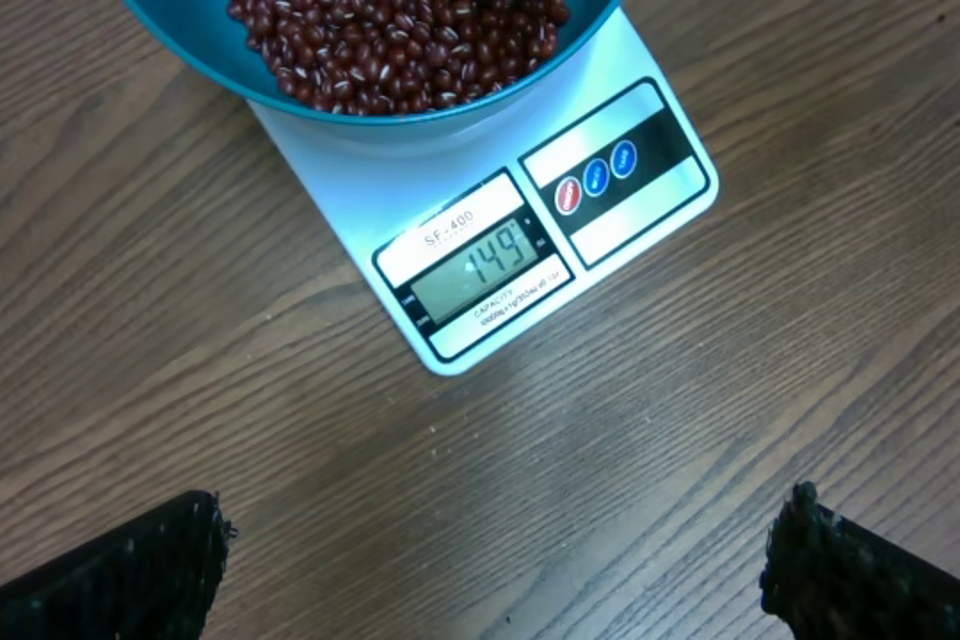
Input: How far ahead of your fingertips is the scale at <488, 216>, counting only the way the gripper faces?
(1) 167 mm
(2) 302 mm
(3) 545 mm
Output: 1
Input: Is the display at <491, 260> positioned less than 100 mm from the arm's fingertips?
(1) Yes
(2) No
Output: 2
Input: Calculate the gripper-frame translation, excluding approach, that aligns the gripper with the scale at <488, 216>. No need to be exact.
Output: Left: 8 mm / up: 5 mm.
